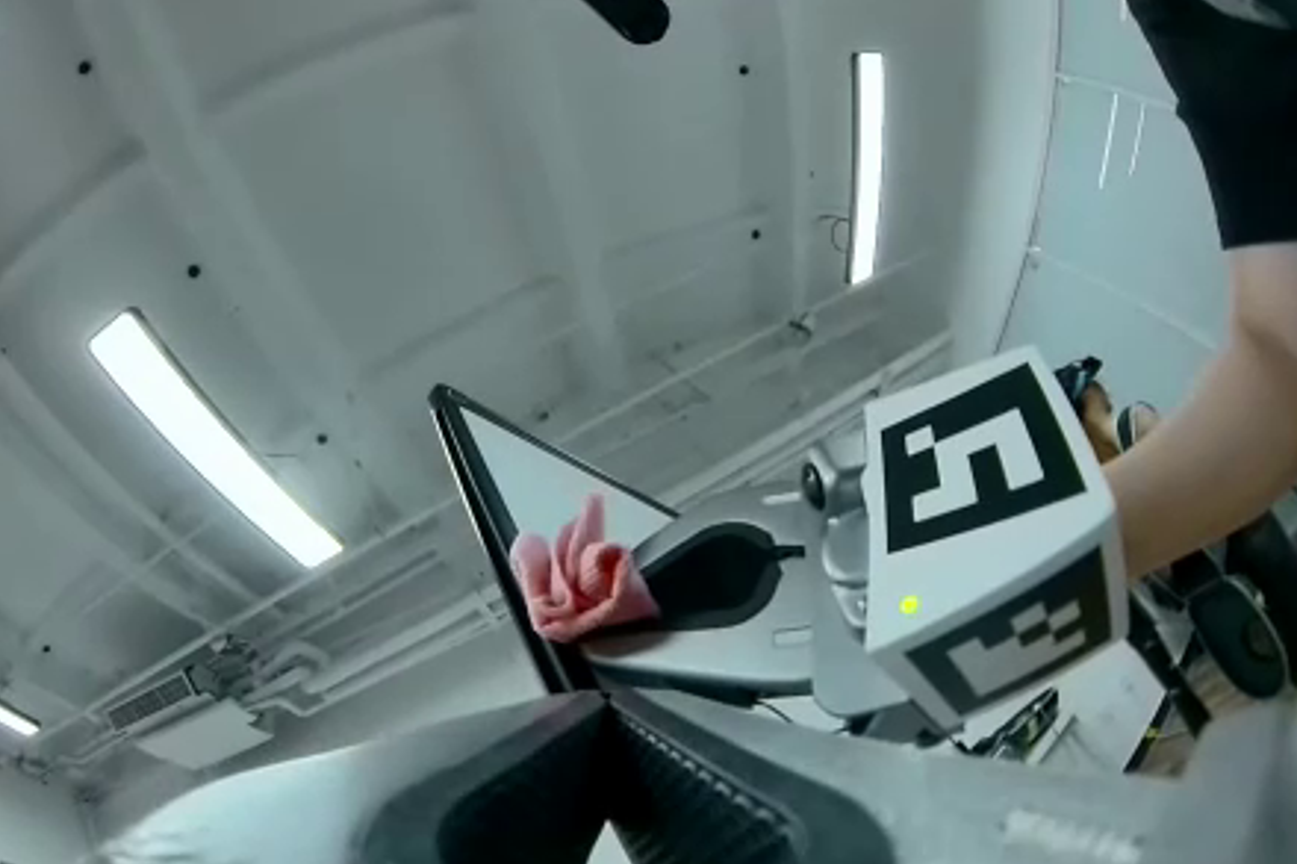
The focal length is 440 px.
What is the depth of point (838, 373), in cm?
307.2
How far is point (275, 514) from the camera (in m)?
1.410
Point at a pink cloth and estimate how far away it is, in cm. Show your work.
Location: (585, 588)
Edge pixels: (529, 605), (628, 553)
Apparent size = sqrt((628 - 529)^2 + (605 - 553)^2) = 112 px
Physical size ≈ 4.7 cm
Distance = focal length * physical size / apparent size = 440 * 4.7 / 112 = 18.5 cm
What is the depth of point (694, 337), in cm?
294.6
